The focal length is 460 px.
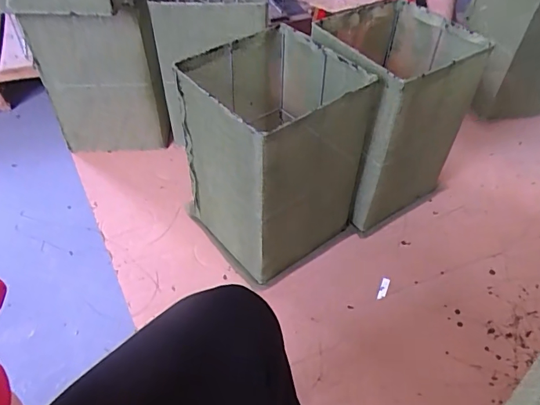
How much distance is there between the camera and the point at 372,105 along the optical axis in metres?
0.890

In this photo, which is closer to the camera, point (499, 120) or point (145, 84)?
point (145, 84)

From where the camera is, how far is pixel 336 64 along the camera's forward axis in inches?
35.39

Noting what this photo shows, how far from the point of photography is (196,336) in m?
0.481

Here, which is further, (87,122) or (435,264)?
(87,122)

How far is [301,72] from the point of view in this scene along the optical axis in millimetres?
998

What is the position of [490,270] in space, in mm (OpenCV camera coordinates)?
(504, 154, 1030)

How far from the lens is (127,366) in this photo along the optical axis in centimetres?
48.0

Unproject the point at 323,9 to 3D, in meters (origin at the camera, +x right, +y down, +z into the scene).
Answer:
(0.166, -0.599, 1.420)

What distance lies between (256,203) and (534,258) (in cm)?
70.5

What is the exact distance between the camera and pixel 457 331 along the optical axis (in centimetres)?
93.0

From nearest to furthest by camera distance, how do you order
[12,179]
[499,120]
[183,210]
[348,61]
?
[348,61]
[183,210]
[12,179]
[499,120]

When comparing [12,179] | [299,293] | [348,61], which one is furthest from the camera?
[12,179]

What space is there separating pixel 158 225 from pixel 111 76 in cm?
39.9

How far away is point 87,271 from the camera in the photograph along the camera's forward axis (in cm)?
102.7

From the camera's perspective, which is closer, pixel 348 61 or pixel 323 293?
pixel 348 61

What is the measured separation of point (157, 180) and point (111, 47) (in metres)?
0.341

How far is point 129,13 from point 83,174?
0.433 metres

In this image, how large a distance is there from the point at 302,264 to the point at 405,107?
410 millimetres

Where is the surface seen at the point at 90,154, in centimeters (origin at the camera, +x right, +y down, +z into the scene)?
(-48.4, -13.0, 126.3)

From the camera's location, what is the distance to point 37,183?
1.215 metres

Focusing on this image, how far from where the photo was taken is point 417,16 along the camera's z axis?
109.3 centimetres

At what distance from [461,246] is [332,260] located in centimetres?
31.8
